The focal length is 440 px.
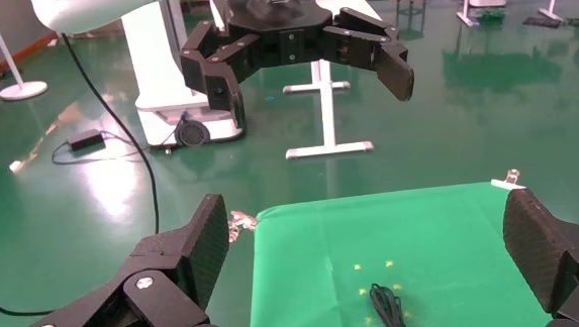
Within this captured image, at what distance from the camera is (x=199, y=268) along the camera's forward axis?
12.1 cm

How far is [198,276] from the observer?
12.0cm

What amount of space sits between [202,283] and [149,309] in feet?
0.10

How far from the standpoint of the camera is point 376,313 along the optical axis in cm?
68.9

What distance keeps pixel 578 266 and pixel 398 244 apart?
746 mm

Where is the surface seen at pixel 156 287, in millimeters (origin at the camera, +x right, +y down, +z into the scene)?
(-29, 28, 100)

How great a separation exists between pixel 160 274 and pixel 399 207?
33.71 inches

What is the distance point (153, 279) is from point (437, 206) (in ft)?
2.87

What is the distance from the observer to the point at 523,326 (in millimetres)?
631

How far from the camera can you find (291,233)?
2.888 feet

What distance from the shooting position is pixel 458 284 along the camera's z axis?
71.9cm

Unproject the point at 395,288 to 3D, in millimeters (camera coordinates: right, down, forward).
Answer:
(182, 213, 730)

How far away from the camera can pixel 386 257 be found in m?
0.79

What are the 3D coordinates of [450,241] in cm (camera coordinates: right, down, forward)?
(30.9, 15.0, 81.2)

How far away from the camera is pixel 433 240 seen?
0.82 meters

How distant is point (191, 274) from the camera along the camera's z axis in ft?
0.38

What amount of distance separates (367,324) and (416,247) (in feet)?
0.66
